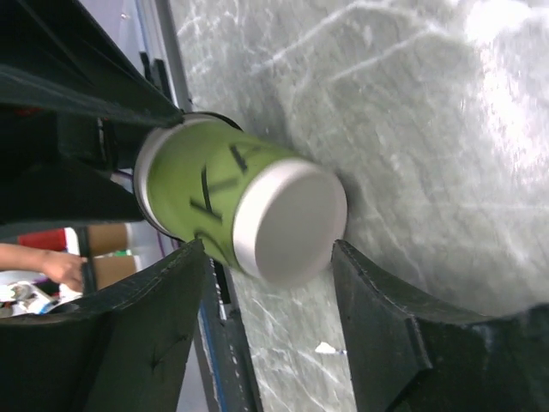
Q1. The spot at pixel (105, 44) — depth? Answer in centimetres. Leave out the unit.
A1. 16.1

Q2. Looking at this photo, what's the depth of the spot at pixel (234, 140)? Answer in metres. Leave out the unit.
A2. 0.172

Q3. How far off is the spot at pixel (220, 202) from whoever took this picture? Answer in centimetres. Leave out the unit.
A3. 15.3

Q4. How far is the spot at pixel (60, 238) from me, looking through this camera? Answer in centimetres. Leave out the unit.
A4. 192.1

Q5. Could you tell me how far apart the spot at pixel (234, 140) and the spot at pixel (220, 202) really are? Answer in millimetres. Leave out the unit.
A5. 38

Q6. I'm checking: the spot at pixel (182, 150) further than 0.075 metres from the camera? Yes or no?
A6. Yes

